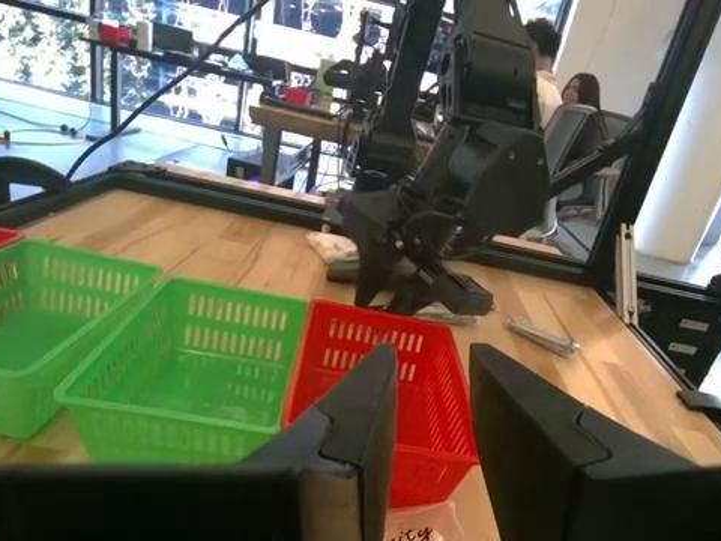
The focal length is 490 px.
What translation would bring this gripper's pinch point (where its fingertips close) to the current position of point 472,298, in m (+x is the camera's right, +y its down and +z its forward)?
(0.075, 0.003, 0.289)

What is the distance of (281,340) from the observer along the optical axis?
1.272ft

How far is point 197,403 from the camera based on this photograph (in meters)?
0.340

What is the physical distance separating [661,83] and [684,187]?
11.082 ft

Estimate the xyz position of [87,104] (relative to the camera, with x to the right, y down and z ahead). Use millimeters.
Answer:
(-2202, -1346, 4095)

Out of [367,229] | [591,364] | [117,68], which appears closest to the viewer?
[367,229]

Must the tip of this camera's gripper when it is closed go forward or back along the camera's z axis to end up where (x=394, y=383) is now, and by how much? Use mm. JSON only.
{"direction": "back", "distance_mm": 23}

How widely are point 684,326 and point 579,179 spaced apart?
0.961ft

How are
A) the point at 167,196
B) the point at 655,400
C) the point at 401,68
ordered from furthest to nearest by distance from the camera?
the point at 167,196 > the point at 401,68 > the point at 655,400

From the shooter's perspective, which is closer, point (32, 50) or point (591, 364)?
point (591, 364)

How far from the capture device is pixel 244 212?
2.367 ft

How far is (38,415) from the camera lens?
11.06 inches

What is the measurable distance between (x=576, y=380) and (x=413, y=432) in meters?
0.201

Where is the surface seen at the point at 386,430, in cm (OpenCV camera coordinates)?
(0.4, 2.5, 7.6)

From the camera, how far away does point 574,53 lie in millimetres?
3479

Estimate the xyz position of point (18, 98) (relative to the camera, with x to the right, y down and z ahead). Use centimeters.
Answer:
(-278.3, -140.6, 416.3)

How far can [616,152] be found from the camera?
0.636 meters

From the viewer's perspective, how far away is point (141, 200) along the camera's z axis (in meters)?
0.698

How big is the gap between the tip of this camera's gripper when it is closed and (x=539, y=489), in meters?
0.045

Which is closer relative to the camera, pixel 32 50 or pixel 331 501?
pixel 331 501

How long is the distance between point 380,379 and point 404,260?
0.358 meters

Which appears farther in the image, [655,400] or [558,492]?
[655,400]

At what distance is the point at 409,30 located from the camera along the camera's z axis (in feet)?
1.895

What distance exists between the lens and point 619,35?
339.4 centimetres

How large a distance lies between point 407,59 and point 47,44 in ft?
14.733

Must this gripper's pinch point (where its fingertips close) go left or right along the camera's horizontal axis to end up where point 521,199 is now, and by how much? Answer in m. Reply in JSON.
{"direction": "right", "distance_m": 0.101}

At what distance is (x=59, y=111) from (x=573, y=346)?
4.722m
